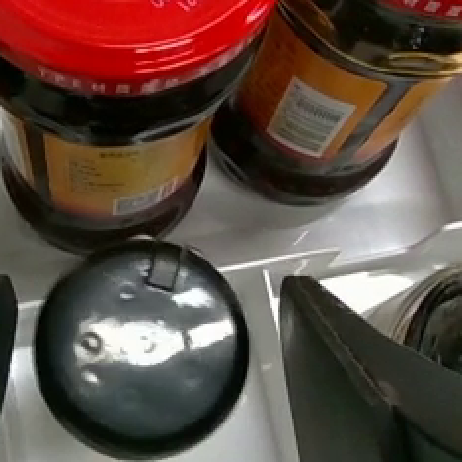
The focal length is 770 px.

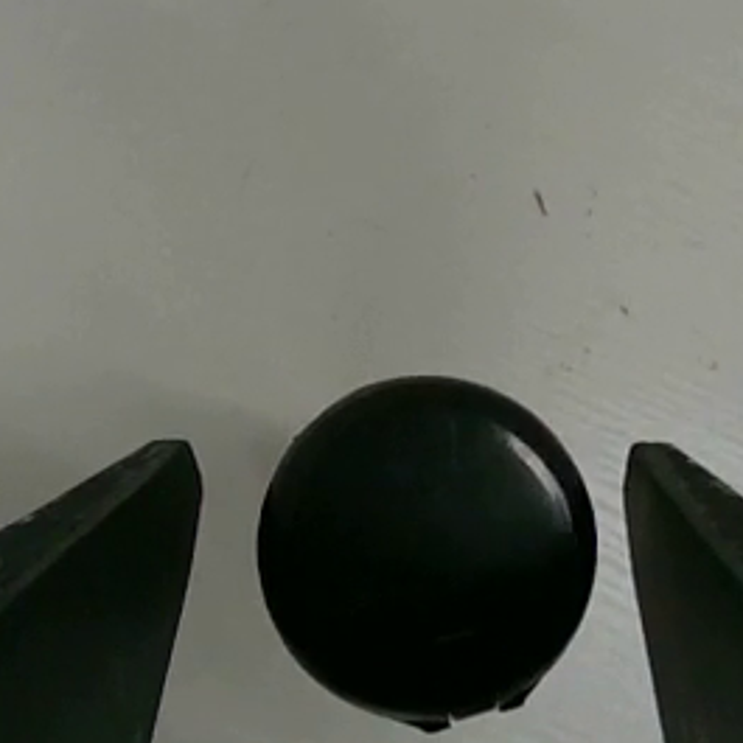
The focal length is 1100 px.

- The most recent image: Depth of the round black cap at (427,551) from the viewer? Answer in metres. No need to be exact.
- 0.13m
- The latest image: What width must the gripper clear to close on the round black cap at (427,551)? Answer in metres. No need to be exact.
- 0.04m
